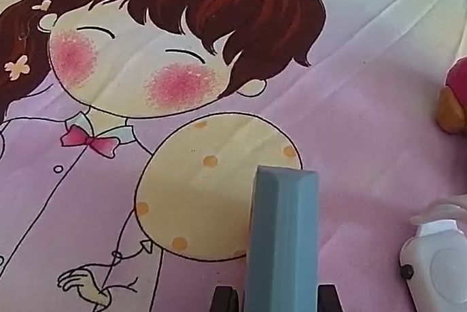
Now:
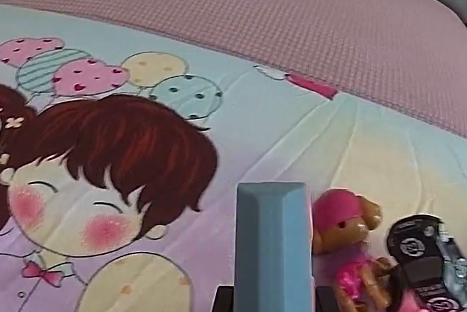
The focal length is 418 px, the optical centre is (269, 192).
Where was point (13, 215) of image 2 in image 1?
[53, 69]
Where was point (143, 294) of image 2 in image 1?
[234, 168]
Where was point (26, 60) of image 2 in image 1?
out of view
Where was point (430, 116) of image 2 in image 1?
out of view
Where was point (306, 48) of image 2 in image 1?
out of view
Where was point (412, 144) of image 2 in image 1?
out of view
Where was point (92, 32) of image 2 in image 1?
out of view
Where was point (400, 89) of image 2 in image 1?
out of view
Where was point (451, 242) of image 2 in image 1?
out of view
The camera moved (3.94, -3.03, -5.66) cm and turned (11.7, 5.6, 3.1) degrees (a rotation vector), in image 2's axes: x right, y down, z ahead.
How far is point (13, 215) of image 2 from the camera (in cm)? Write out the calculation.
Match in image 1: (53, 69)
Lens distortion: too large to triangulate
Depth by eye ≈ 22.0 cm
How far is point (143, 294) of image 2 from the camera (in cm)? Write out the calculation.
Match in image 1: (234, 168)
Lens distortion: too large to triangulate
Depth by eye ≈ 21.3 cm
